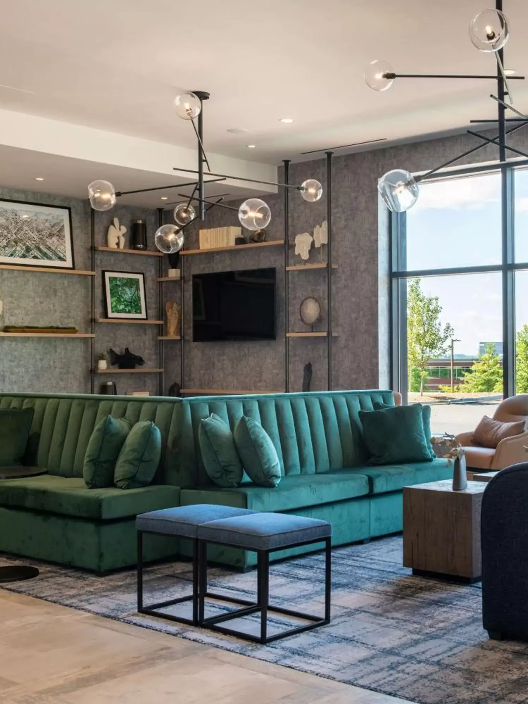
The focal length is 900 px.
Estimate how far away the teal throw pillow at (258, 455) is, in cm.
504.3
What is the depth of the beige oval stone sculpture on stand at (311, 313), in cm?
900.8
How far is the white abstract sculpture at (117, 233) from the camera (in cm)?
982.0
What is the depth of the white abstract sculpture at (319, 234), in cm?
896.1
